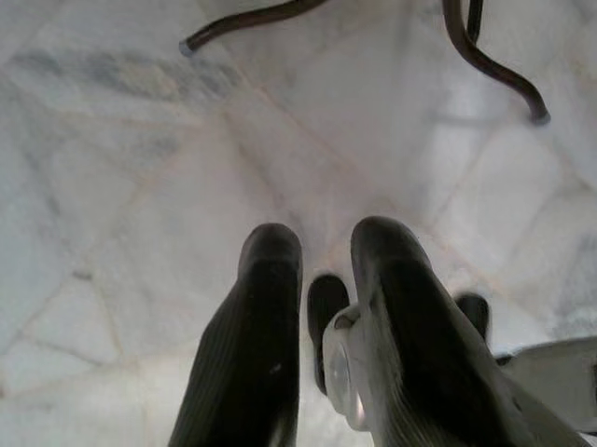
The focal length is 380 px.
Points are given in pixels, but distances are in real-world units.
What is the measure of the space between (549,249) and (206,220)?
0.588m

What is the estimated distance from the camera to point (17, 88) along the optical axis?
2.110 ft

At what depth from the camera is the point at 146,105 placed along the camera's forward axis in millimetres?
643

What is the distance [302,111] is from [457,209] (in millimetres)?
313

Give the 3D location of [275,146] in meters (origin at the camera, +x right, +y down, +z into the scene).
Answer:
(-0.043, -0.129, 0.642)

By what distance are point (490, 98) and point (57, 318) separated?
2.689 ft

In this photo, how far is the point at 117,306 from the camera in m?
0.619

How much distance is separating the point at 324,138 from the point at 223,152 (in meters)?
0.172

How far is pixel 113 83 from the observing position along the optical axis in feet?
2.116

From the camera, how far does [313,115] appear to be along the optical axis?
2.121 ft

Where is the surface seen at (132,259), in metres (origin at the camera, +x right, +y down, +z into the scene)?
(-0.278, 0.061, 0.626)

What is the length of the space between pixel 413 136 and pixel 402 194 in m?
0.102

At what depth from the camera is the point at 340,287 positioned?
0.614m

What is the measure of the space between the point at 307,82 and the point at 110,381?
59.2cm

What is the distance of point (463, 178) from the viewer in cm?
64.9

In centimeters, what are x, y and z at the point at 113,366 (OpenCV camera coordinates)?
(-30.4, 23.3, 61.2)

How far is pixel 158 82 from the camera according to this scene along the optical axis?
25.39 inches

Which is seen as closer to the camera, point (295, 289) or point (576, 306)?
point (295, 289)

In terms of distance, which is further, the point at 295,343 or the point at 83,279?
the point at 83,279

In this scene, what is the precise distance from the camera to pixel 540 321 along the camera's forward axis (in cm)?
64.1
